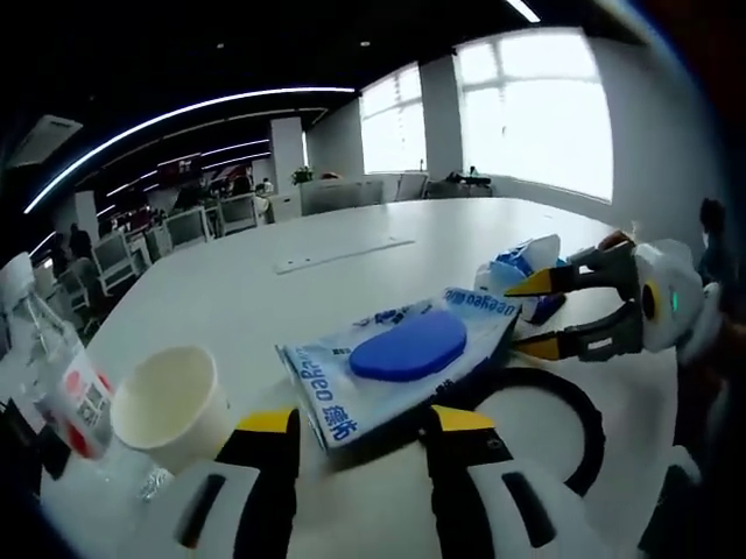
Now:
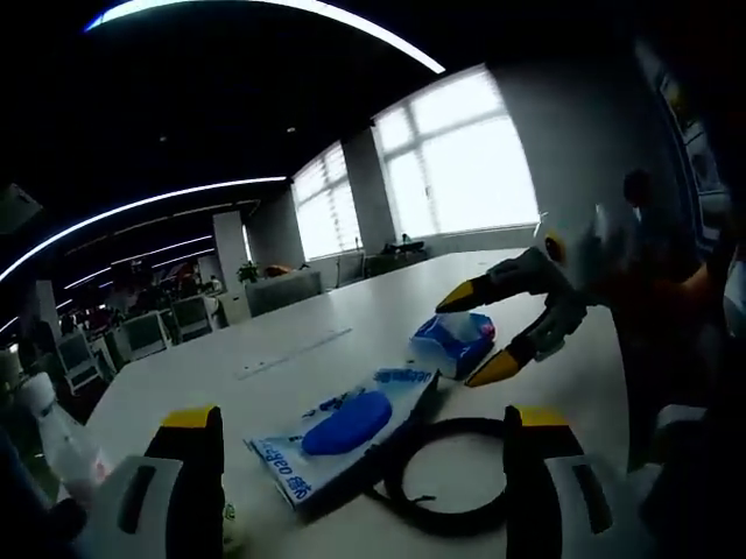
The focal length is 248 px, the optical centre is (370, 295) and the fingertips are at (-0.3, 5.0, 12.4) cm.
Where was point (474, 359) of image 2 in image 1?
[552, 307]
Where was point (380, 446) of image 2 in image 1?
[455, 384]
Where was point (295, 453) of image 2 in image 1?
[339, 371]
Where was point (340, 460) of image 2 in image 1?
[400, 391]
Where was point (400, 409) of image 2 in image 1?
[476, 341]
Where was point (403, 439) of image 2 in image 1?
[478, 380]
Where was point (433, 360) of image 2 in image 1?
[511, 293]
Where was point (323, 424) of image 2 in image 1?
[378, 339]
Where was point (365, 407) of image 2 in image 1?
[435, 328]
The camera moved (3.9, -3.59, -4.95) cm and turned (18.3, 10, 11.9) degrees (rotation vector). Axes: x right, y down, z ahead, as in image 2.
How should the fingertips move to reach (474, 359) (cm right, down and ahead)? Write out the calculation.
Same point in image 1: (552, 307)
Lens distortion: too large to triangulate
Depth by eye ≈ 32.2 cm
Right of the camera ≈ 15.0 cm
Down from the camera ≈ 9.1 cm
Offset = (right, down, depth) - fingertips = (15.0, 9.1, 32.2) - (-0.3, 5.0, 12.4) = (15.3, 4.1, 19.8) cm
Would closing now pinch that exact spot? no
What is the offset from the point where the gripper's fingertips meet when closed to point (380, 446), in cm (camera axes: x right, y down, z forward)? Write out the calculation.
Same point in image 1: (455, 384)
Lens distortion: too large to triangulate
Depth by eye ≈ 19.4 cm
Right of the camera ≈ 1.0 cm
Down from the camera ≈ 13.7 cm
Offset = (right, down, depth) - fingertips = (1.0, 13.7, 19.4) - (-0.3, 5.0, 12.4) = (1.3, 8.7, 7.0) cm
Would closing now pinch that exact spot? no
